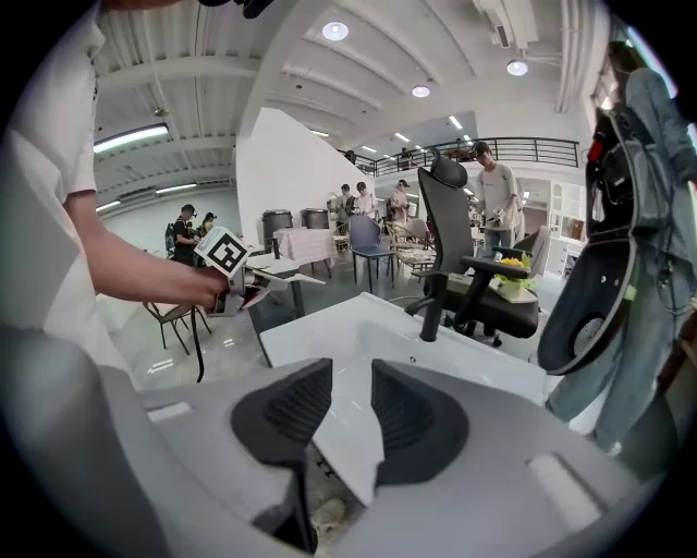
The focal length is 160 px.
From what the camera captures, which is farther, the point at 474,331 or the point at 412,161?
the point at 412,161

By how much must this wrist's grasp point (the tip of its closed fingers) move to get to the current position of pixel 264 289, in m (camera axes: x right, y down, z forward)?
(-0.173, -0.029, 0.214)

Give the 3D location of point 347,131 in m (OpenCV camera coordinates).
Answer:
(-0.091, -6.283, 5.648)

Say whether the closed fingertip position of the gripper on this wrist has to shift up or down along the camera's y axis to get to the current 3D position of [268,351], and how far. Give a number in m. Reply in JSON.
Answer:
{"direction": "down", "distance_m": 0.127}

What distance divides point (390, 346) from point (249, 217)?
9.916 ft

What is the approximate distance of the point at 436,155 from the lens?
62.7 centimetres

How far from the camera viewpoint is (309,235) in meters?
1.921

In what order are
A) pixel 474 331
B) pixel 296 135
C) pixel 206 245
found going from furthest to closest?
1. pixel 296 135
2. pixel 474 331
3. pixel 206 245

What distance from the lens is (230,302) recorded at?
0.890 ft

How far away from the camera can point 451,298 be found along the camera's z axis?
0.666 meters

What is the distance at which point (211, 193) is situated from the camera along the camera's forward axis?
390.3cm

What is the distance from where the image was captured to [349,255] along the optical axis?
3585 mm

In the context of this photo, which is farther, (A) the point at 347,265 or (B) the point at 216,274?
(A) the point at 347,265

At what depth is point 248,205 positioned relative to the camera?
2406mm

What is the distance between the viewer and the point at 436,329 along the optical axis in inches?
14.54

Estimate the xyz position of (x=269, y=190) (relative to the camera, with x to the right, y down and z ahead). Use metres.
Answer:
(-1.634, -1.781, 2.904)

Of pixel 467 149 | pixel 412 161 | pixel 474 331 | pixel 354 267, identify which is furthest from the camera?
pixel 412 161

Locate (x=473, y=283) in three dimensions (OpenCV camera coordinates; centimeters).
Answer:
(44.2, 2.2, 50.9)

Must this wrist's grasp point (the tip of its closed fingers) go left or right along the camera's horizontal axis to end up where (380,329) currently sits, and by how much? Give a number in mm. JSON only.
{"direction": "right", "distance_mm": 92}

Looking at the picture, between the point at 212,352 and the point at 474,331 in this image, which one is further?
the point at 212,352

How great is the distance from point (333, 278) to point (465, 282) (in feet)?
5.804

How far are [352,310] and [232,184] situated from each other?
607.8 centimetres

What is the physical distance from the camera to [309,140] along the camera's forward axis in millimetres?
3298

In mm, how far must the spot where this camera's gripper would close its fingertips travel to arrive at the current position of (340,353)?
285

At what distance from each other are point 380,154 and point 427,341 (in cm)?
816.3

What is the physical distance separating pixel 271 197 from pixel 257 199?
314 millimetres

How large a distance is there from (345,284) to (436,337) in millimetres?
1659
